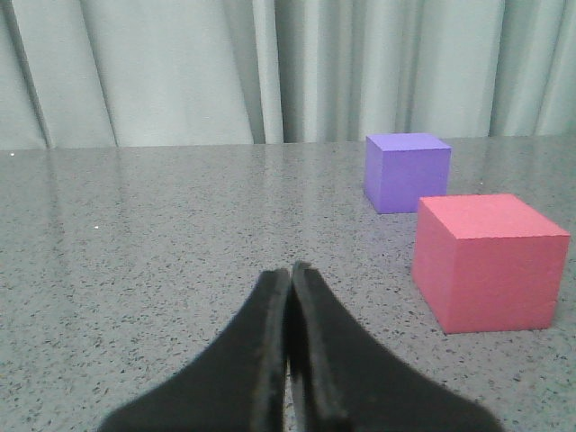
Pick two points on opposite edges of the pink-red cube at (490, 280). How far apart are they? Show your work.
True size ≈ 8.0 cm
Edge pixels: (489, 195), (492, 330)
Apparent size = sqrt((492 - 489)^2 + (330 - 195)^2) = 135 px
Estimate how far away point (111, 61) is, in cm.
60.3
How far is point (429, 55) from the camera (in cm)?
64.9
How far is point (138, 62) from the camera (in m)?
0.60
